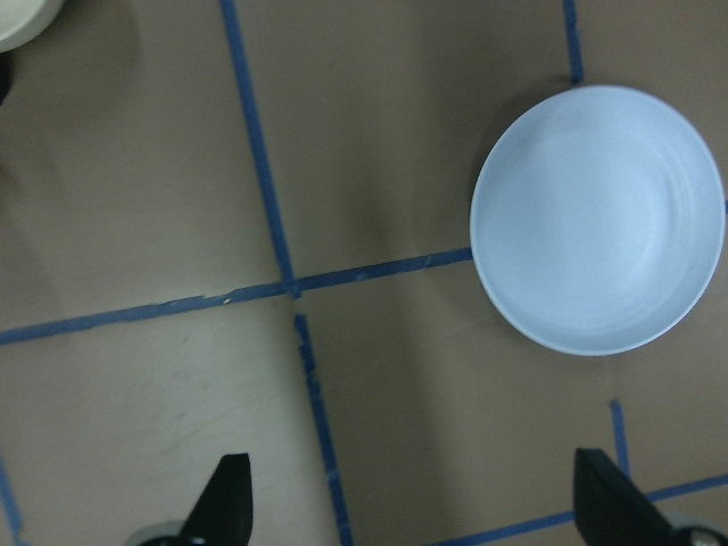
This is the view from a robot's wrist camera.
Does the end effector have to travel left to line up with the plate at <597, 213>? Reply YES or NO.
NO
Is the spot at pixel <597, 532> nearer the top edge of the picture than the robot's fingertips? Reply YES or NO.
NO
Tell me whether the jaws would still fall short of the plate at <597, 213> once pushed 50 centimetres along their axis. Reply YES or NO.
NO
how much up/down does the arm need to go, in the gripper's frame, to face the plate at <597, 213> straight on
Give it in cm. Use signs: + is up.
+7.7
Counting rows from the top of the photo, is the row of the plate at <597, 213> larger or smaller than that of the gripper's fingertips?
smaller
